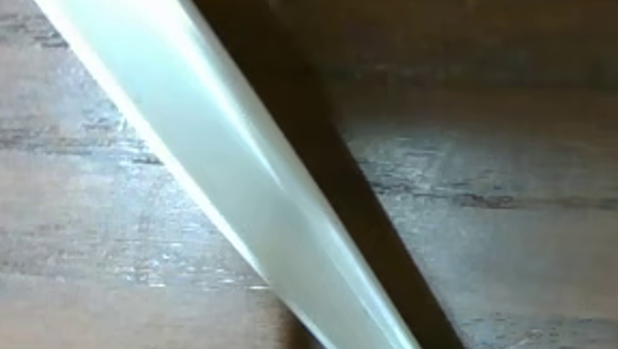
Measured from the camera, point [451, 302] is 8.1 centimeters away.
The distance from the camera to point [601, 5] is 5.7 centimeters.
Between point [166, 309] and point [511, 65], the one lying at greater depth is point [166, 309].
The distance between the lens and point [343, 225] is 7.7 centimeters.
